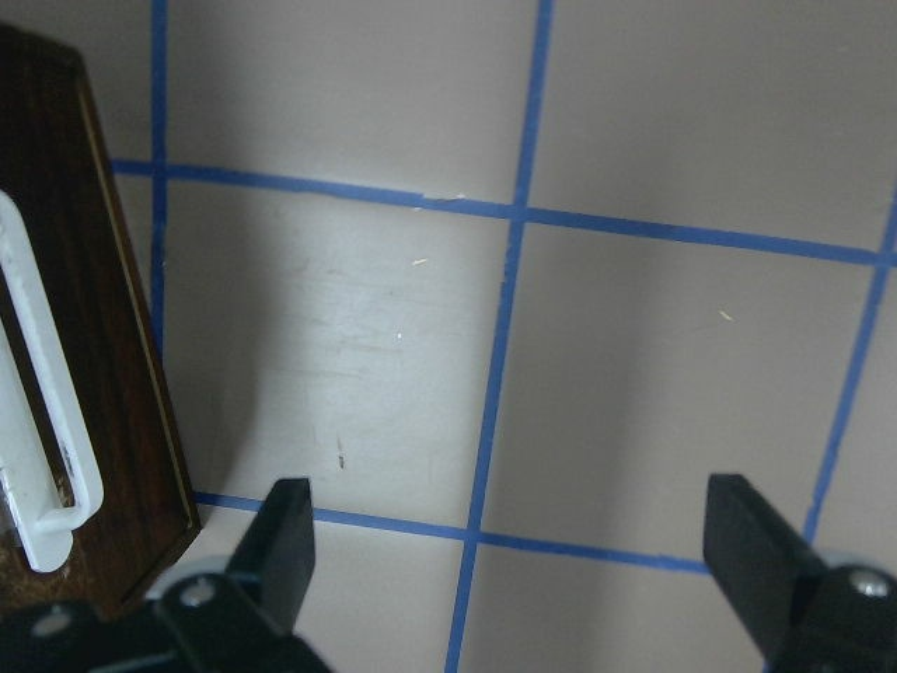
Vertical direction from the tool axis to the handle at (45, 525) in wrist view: Down.
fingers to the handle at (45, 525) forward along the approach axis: 13.1 cm.
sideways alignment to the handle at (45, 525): 21.0 cm to the left.
